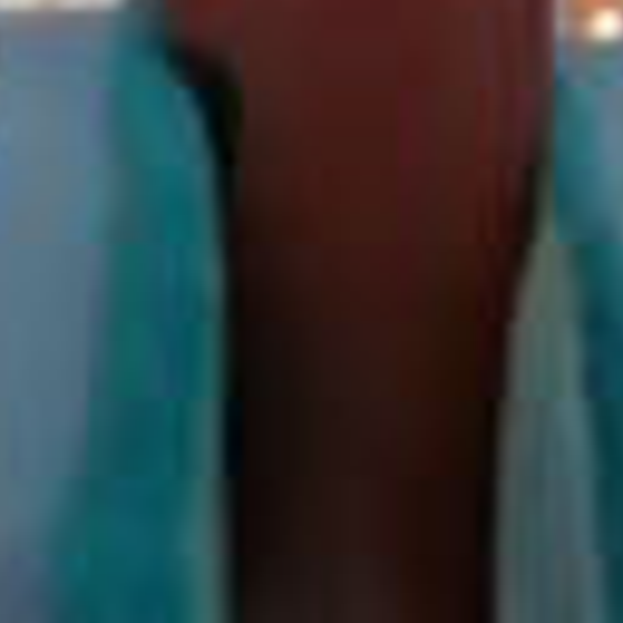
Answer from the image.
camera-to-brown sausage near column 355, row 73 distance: 6.8 cm
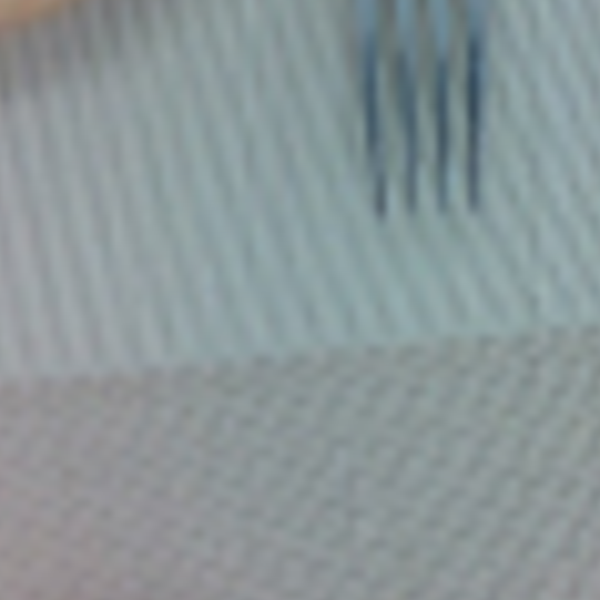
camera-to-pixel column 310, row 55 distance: 20.6 cm
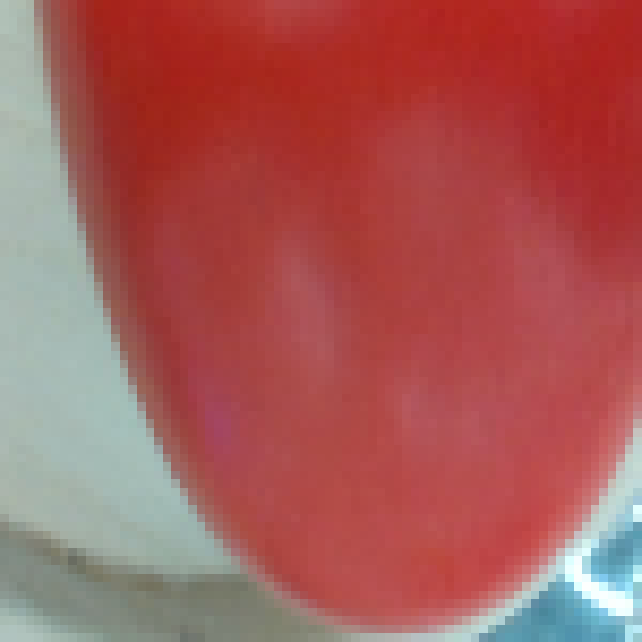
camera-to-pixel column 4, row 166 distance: 10.9 cm
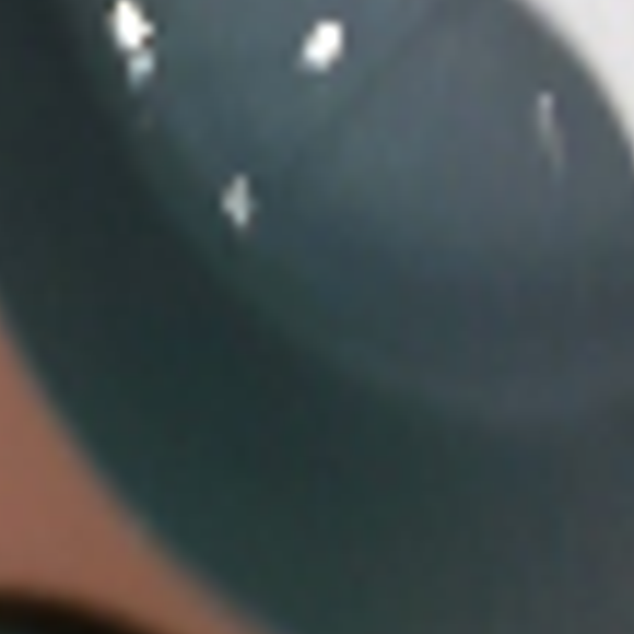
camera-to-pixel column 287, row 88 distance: 17.2 cm
